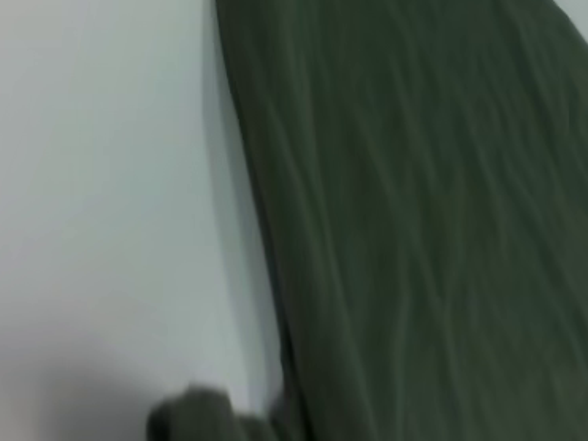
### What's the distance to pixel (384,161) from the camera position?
0.392 m

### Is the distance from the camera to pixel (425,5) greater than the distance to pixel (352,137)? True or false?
true

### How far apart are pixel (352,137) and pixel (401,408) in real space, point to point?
0.108 m

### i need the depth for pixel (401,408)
0.330 m

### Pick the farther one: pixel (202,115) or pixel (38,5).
pixel (202,115)

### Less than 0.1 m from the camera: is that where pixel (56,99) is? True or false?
false

